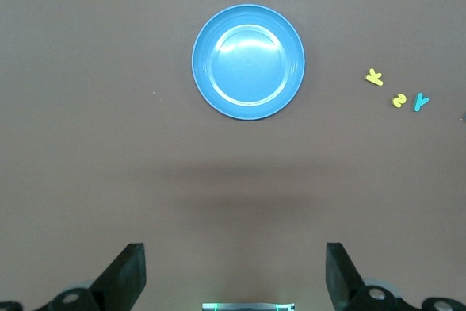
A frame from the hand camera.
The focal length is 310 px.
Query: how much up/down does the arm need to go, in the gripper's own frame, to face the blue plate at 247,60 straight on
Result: 15.8 centimetres up
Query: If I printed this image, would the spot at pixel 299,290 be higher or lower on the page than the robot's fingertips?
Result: lower
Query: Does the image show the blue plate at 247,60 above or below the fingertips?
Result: above
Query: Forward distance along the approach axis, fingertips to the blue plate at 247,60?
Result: 40.3 centimetres
